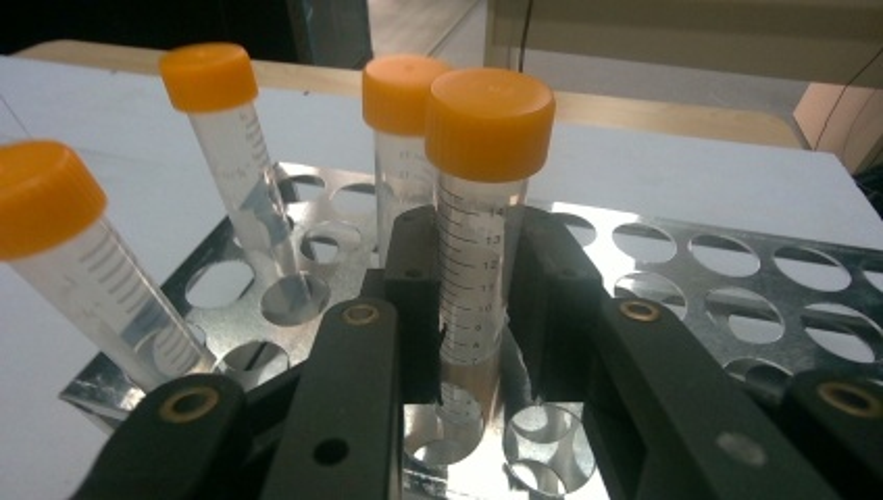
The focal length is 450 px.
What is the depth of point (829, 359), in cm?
9.7
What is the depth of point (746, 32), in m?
1.203
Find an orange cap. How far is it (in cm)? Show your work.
Location: (53, 201)
Edges: (53, 142), (53, 246)
Size in the image = 246 - 142 = 104 px
Real size ≈ 1.8 cm
Distance from the camera = focal length * real size / size in the image = 450 * 1.8 / 104 = 7.8 cm
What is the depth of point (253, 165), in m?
0.124
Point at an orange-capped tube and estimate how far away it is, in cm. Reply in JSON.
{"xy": [65, 253], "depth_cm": 7.8}
